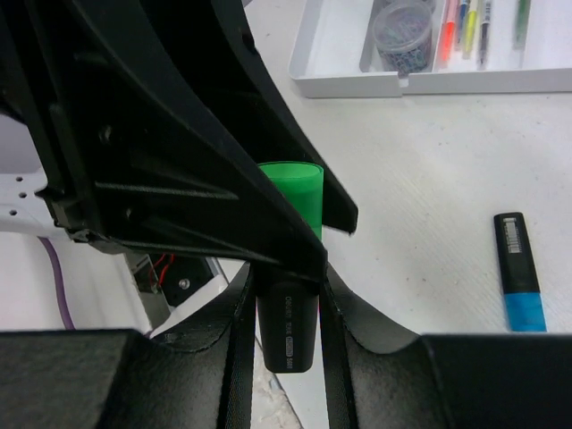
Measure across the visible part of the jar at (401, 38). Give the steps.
Actual size ≈ 5.8 cm
Endpoints: (374, 38), (431, 38)
Size in pixels = 431 - 374 = 57 px
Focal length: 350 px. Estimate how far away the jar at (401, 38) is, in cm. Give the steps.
Depth = focal length * actual size / size in pixels = 350 * 5.8 / 57 = 35.6 cm
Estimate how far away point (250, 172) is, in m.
0.106
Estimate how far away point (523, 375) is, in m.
0.031
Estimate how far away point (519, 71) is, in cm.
32.1
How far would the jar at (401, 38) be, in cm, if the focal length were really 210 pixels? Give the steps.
Depth = focal length * actual size / size in pixels = 210 * 5.8 / 57 = 21.4 cm
